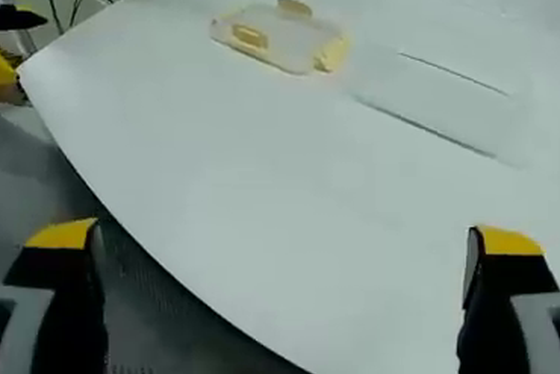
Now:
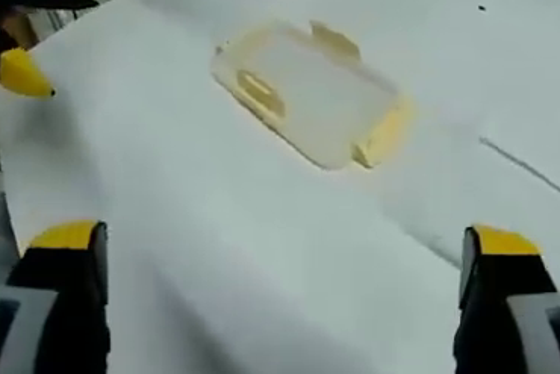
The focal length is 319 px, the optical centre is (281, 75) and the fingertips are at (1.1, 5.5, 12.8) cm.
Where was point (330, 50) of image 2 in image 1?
[290, 12]
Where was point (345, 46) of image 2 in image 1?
[301, 8]
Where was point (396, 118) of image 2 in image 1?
[342, 44]
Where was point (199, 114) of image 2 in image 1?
[207, 57]
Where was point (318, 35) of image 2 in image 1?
[282, 6]
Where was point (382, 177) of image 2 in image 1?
[337, 77]
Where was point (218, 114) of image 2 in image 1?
[221, 56]
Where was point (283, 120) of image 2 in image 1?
[267, 50]
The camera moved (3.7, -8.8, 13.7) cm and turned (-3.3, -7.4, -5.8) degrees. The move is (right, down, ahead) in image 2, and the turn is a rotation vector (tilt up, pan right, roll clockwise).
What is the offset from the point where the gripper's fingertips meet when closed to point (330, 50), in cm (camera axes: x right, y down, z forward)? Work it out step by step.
In image 1: (290, 12)
Lens distortion: small
Without the rotation = (290, 12) rotated by (3.3, 7.4, 5.8) degrees = (339, -5)
Shift in y = -5 − 50 = -55 px
Pixels from centre = -5 − 75 = -80 px
Depth = (focal length × move down − pixels from centre × move ahead) / shift = (319 × (-8.8) − (-80) × 13.7) / (-55) = (-2807.2 − (-1096)) / (-55) = -1711.2 / (-55) = 31.1 cm
Right of the camera = (x − centre x) × depth / focal length = (330 − 281) × 31.1 / 319 = 4.8 cm
Down from the camera = (y − centre y) × depth / focal length = (50 − 75) × 31.1 / 319 = -2.4 cm
Offset = (right, down, depth) − fingertips = (4.8, -2.4, 31.1) − (1.1, 5.5, 12.8) = (3.7, -7.9, 18.3) cm
If I closed now, would that point be between the fingertips? no
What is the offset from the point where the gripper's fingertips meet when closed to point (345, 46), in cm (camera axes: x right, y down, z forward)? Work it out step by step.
In image 1: (301, 8)
Lens distortion: small
Without the rotation = (301, 8) rotated by (3.3, 7.4, 5.8) degrees = (351, -8)
Shift in y = -8 − 46 = -54 px
Pixels from centre = -8 − 75 = -83 px
Depth = (focal length × move down − pixels from centre × move ahead) / shift = (319 × (-8.8) − (-83) × 13.7) / (-54) = (-2807.2 − (-1137.1)) / (-54) = -1670.1 / (-54) = 30.9 cm
Right of the camera = (x − centre x) × depth / focal length = (345 − 281) × 30.9 / 319 = 6.2 cm
Down from the camera = (y − centre y) × depth / focal length = (46 − 75) × 30.9 / 319 = -2.8 cm
Offset = (right, down, depth) − fingertips = (6.2, -2.8, 30.9) − (1.1, 5.5, 12.8) = (5.1, -8.3, 18.1) cm
If I closed now, would that point be between the fingertips? no
